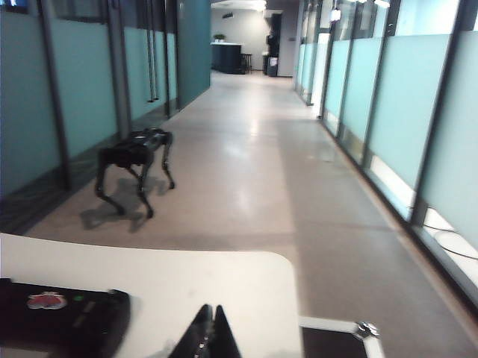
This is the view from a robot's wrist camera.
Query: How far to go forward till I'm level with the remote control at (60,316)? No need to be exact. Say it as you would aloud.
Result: Twenty-one centimetres
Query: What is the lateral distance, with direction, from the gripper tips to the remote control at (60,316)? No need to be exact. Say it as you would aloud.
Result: Twenty-three centimetres to the left
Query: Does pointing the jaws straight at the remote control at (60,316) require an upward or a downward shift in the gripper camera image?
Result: Down
